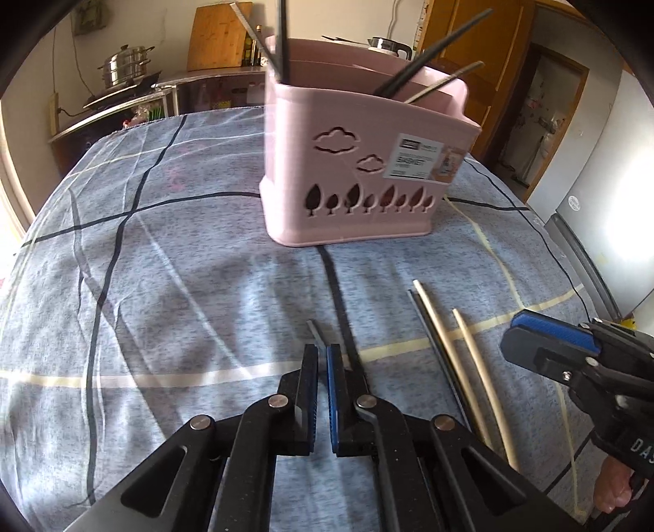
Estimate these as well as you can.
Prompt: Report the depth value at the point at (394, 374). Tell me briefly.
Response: 13 cm or so.

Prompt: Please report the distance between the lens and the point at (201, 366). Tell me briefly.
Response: Around 12 cm.

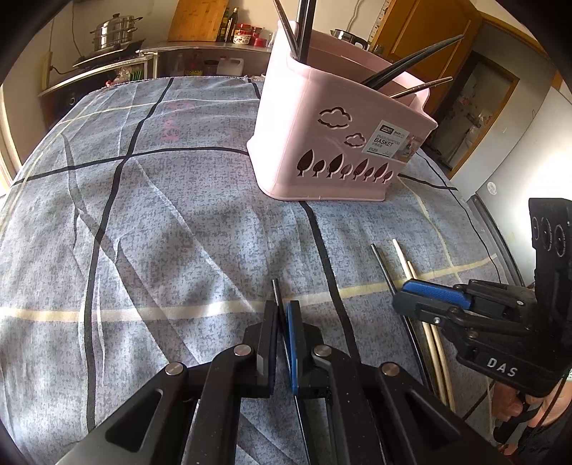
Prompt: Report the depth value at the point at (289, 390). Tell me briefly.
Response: 10 cm or so.

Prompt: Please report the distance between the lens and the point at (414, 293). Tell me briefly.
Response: Around 14 cm.

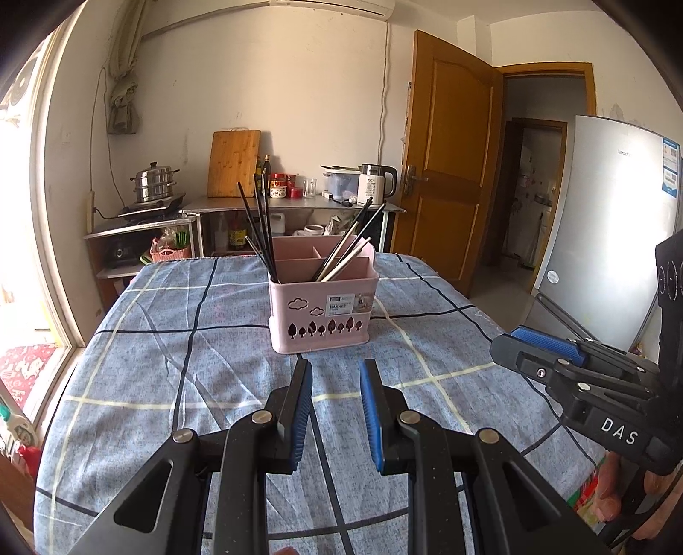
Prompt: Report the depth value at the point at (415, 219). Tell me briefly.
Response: 156 cm or so.

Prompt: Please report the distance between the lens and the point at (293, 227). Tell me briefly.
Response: Around 170 cm.

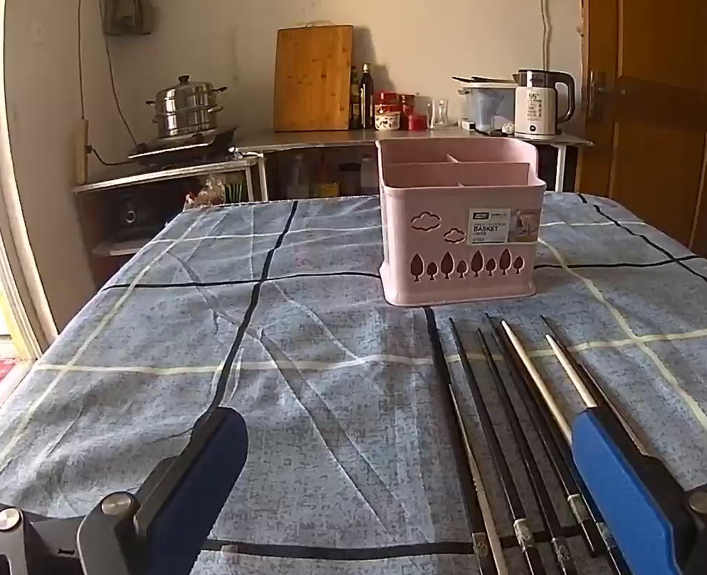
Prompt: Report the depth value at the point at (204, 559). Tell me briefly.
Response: 18 cm or so.

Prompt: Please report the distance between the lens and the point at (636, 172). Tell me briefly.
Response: Around 141 cm.

